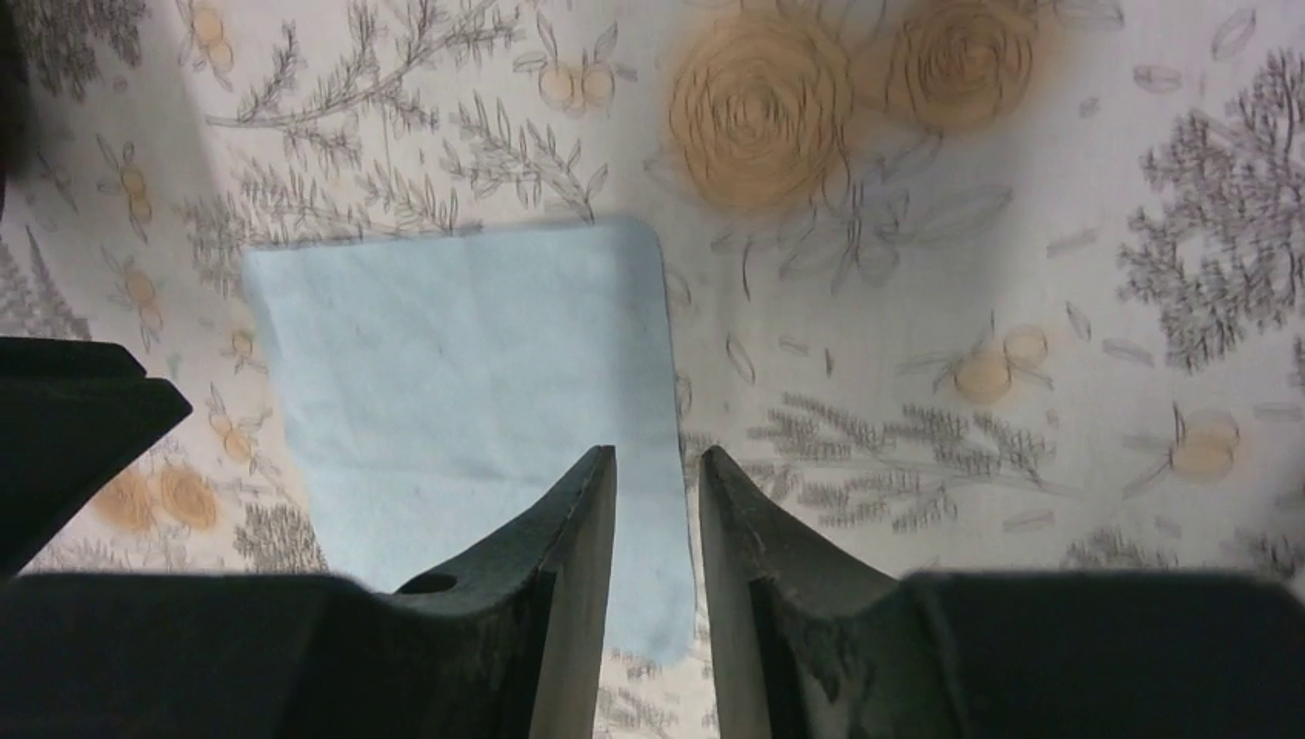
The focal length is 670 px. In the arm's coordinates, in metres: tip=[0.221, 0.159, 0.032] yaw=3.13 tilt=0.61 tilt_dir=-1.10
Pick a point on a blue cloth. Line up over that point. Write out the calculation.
Blue cloth: at (468, 353)
Spot straight below the gripper: (690, 410)
Error right in the image ≈ -0.065 m
Error up in the image ≈ 0.010 m
Image right, in the arm's axes = (cos(yaw), sin(yaw)) = (cos(3.13), sin(3.13)) = (-1.000, 0.012)
Image up, in the arm's axes = (-sin(yaw), cos(yaw)) = (-0.012, -1.000)
Move = error right × image right + error up × image up = -0.065 × (-1.000, 0.012) + 0.010 × (-0.012, -1.000) = (0.065, -0.011) m
Target = tip + move = (0.221, 0.159) + (0.065, -0.011) = (0.286, 0.148) m
Distance to move = √(0.065² + (-0.011)²) = 0.066 m
Lined up to begin with (within 0.02 m)? 0.066 ≥ 0.02, so no
